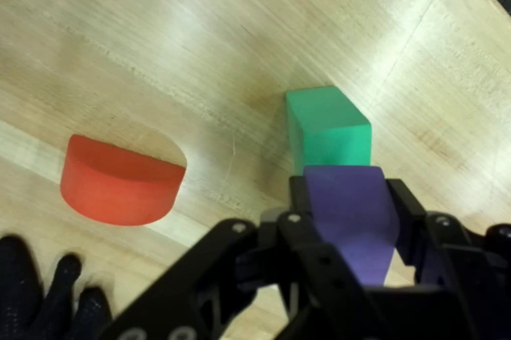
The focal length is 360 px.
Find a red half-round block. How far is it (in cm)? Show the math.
Location: (121, 183)
Endpoints: (106, 222), (129, 150)
Size in the image = √((129 − 106)² + (222 − 150)²) = 76 px
Real size ≈ 5.2 cm
Depth = focal length × real size ÷ size in the image = 360 × 5.2 ÷ 76 = 24.6 cm
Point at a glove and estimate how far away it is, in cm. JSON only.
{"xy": [16, 316], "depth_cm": 29.4}
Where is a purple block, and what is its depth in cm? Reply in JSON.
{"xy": [356, 222], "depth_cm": 14.4}
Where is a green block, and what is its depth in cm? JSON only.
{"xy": [327, 124], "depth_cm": 19.2}
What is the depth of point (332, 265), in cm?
9.4
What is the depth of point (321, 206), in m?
0.151
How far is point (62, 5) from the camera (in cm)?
21.6
